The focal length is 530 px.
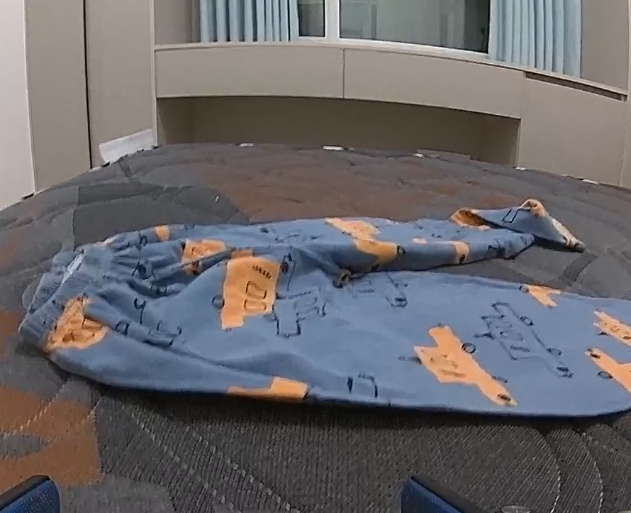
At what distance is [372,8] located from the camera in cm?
244.8

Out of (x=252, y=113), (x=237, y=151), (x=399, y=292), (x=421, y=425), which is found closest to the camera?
(x=421, y=425)

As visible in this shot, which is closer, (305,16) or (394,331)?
(394,331)

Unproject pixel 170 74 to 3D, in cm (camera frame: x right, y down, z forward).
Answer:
(-50.1, -68.3, 182.1)

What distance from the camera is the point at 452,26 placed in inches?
98.62

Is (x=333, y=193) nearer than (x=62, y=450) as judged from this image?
No

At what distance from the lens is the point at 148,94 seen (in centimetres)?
183.6

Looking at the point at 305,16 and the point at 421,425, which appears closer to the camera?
the point at 421,425

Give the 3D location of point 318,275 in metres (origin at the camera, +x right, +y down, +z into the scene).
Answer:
(0.002, 0.015, 0.408)

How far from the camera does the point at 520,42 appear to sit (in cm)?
214.6

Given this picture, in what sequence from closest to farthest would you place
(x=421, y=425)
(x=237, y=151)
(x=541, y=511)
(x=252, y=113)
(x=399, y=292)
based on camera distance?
1. (x=541, y=511)
2. (x=421, y=425)
3. (x=399, y=292)
4. (x=237, y=151)
5. (x=252, y=113)

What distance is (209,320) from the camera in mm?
330

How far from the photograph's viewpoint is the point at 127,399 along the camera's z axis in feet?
0.839

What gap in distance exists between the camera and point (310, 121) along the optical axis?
220.9cm

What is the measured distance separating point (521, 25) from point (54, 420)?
2.466m

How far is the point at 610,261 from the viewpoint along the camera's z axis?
23.23 inches

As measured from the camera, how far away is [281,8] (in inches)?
84.39

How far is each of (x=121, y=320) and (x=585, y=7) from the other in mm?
2571

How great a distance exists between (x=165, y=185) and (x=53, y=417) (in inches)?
25.28

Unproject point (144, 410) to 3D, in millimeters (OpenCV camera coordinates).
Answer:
(-85, 76, 247)

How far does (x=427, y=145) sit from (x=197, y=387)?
7.077 feet

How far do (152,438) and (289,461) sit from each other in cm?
6.7

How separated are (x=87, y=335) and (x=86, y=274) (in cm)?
8.0
